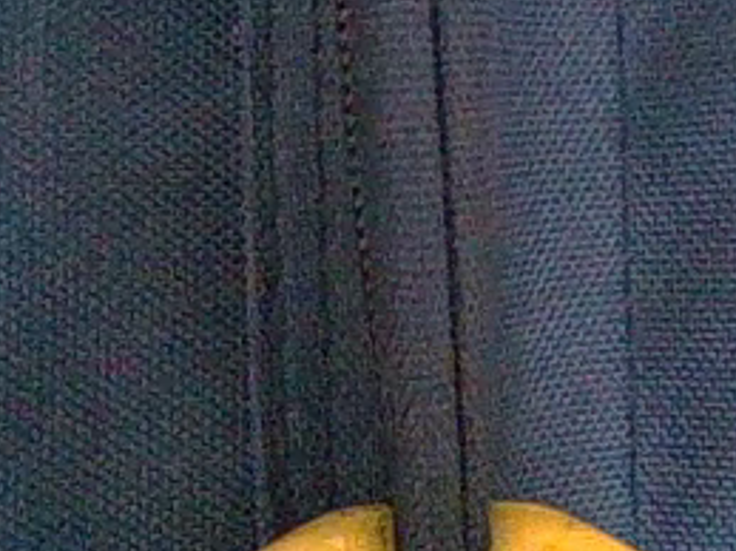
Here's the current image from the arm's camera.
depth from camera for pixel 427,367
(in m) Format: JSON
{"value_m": 0.095}

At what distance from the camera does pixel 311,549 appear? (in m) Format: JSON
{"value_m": 0.090}

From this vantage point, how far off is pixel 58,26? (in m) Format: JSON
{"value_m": 0.108}

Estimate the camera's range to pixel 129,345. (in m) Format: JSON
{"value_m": 0.108}

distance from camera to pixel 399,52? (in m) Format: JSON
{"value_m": 0.095}

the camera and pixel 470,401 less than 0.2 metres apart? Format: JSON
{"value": true}

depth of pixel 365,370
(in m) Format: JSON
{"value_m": 0.101}

